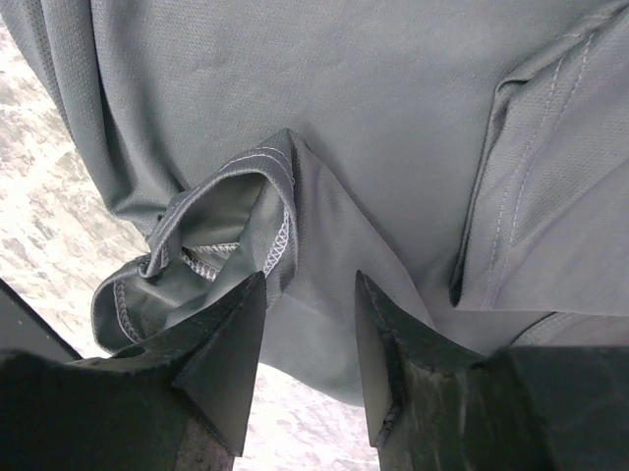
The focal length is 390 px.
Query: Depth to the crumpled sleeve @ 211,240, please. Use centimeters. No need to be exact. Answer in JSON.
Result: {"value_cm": 19}
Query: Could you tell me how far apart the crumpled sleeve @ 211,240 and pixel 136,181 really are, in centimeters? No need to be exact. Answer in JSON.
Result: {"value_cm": 4}
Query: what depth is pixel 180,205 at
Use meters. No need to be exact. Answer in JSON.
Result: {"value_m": 0.16}
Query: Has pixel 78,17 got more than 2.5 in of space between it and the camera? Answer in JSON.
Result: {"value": true}
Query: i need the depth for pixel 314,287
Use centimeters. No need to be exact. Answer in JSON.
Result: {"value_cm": 19}
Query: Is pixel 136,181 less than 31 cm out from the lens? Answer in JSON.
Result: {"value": true}
